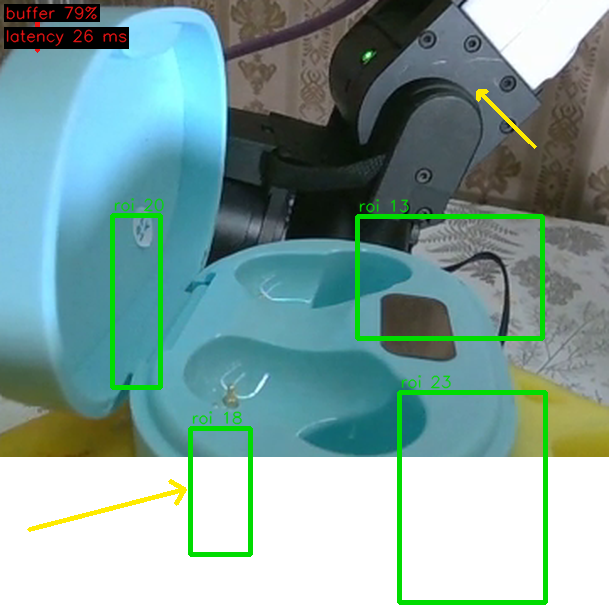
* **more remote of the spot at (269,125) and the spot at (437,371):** The spot at (269,125).
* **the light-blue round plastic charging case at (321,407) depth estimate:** 7.2 cm.
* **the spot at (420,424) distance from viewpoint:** 6.4 cm.
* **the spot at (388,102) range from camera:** 24.2 cm.
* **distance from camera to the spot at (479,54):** 23.8 cm.
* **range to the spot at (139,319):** 8.1 cm.
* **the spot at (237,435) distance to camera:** 5.9 cm.
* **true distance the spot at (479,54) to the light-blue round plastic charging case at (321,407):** 19.7 cm.
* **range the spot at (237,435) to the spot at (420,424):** 1.8 cm.
